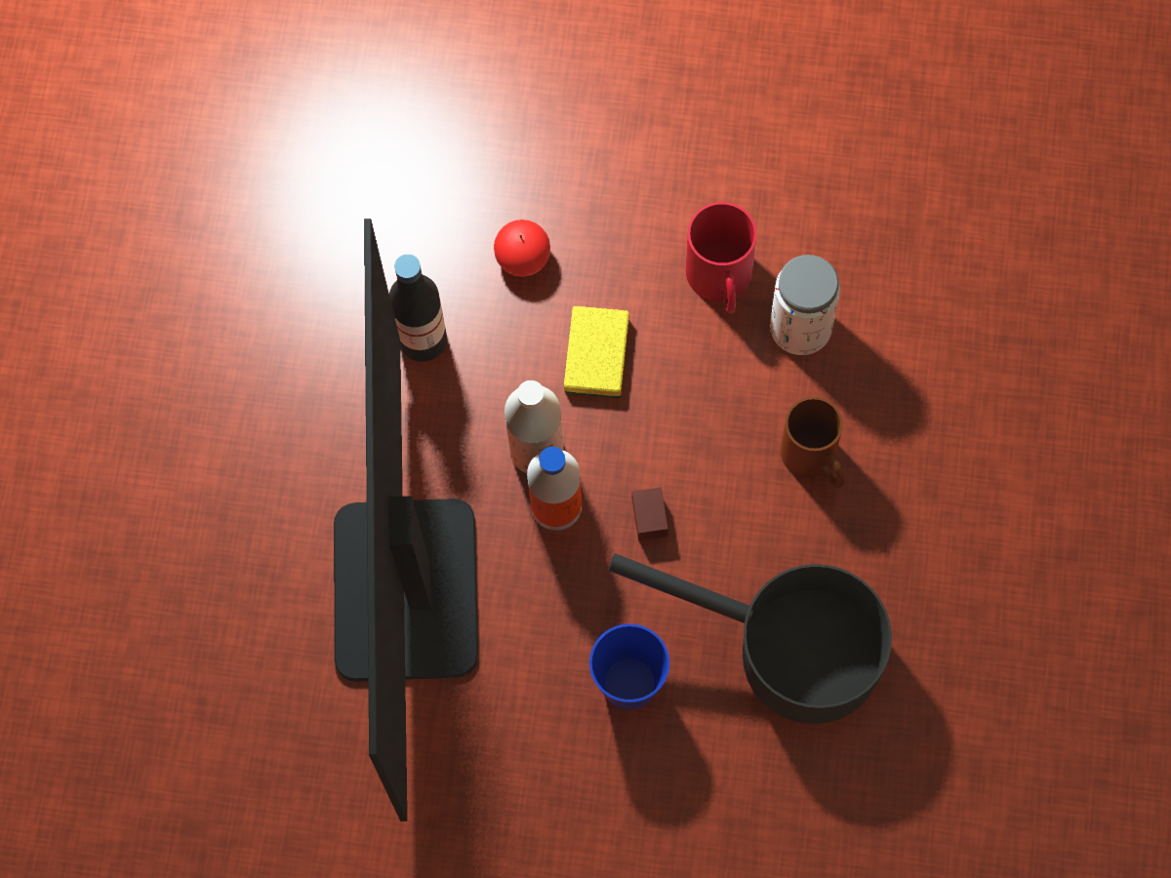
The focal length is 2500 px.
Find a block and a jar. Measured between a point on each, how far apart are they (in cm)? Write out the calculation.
Block: pixel (649, 513), depth ≈ 298.0 cm
Jar: pixel (804, 304), depth ≈ 293.9 cm
Offset in the image plane ≈ 30.7 cm
Depth offset = 298.0 − 293.9 = 4.1 cm
Distance = √(offset in the image plane² + depth offset²) = √(30.7² + 4.1²) = 31.0 cm
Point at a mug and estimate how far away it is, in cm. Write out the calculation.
Position in the image: (813, 440)
Opposite edges: (812, 397), (812, 477)
Span in pixels = 477 − 397 = 80 px
Real span ≈ 10.1 cm
Distance from the camera = focal length × real span ÷ span in pixels = 2500 × 10.1 ÷ 80 = 315.6 cm
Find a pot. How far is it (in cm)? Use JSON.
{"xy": [798, 636], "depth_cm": 295.6}
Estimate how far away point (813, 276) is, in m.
2.950
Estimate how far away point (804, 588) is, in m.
2.968
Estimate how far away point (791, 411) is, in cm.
294.8
